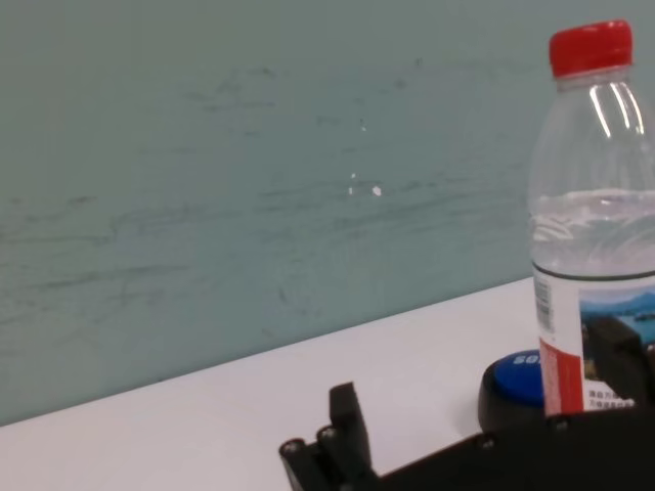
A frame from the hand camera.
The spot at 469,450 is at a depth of 12.7 centimeters.
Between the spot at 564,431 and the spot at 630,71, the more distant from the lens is the spot at 630,71.
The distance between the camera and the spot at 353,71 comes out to 53.5 centimeters.
